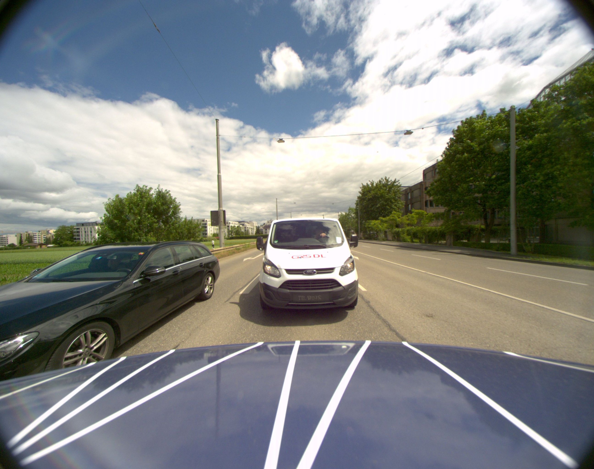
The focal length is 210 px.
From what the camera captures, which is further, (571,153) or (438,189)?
(438,189)

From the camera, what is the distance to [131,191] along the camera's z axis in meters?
7.77

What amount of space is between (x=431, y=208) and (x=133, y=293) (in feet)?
182

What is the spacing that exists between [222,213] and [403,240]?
84.2 ft

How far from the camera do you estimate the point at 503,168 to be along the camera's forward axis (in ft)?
55.6

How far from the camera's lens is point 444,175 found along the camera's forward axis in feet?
78.8

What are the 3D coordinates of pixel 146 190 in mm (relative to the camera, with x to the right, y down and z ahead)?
(-5913, -1801, 8108)

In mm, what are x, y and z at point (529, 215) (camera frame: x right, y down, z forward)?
(16517, -1517, 14894)

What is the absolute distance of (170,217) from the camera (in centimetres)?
926

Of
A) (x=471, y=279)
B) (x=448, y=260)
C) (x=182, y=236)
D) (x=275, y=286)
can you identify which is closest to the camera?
(x=275, y=286)

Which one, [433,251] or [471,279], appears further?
[433,251]

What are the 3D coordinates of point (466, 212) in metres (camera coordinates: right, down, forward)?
(18.53, -2.64, 23.03)

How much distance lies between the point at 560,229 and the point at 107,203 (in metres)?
37.1

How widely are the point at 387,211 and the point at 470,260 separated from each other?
36605 millimetres

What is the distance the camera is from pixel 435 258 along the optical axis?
13499mm

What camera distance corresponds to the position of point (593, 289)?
5841 mm

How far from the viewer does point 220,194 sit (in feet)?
53.6

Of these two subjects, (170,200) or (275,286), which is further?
(170,200)

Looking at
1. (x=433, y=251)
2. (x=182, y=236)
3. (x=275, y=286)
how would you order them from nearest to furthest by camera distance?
1. (x=275, y=286)
2. (x=182, y=236)
3. (x=433, y=251)

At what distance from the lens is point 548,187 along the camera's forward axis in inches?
476

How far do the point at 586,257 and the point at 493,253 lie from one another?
13.8ft

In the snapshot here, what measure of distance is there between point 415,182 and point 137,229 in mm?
57175

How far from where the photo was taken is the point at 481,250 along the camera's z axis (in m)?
16.5
